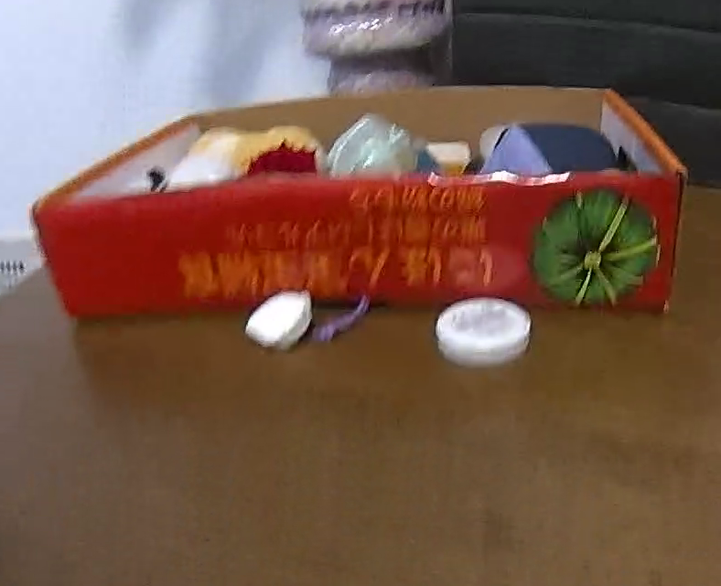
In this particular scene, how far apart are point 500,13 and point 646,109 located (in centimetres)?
13.6

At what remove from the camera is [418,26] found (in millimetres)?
547

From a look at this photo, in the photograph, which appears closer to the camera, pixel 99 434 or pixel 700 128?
pixel 99 434

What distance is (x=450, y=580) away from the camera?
0.175m

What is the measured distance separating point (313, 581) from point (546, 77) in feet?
1.460

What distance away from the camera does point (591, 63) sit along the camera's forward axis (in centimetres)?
48.7

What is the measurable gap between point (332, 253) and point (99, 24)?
2.302 ft

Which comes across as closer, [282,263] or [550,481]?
[550,481]

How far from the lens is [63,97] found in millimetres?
900

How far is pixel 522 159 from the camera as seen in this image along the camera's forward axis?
346 mm

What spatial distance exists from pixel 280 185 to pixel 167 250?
0.227ft

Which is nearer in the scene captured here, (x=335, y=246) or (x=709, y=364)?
(x=709, y=364)

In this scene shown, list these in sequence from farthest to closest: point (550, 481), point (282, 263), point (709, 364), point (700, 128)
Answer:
1. point (700, 128)
2. point (282, 263)
3. point (709, 364)
4. point (550, 481)

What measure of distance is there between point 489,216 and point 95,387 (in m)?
0.191

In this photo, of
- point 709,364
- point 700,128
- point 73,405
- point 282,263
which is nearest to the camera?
point 709,364

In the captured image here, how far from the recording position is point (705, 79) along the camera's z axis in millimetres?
444

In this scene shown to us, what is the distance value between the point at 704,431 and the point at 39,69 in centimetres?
98.3

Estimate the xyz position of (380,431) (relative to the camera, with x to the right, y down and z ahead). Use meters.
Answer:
(0.007, 0.049, 0.240)

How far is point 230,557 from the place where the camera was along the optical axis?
7.57 inches

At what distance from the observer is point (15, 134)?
3.209 ft

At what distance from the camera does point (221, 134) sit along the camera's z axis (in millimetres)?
476

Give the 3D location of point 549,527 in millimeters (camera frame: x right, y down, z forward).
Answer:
(56, 69, 188)

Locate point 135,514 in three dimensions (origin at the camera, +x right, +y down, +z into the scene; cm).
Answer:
(-7.8, 7.2, 21.5)
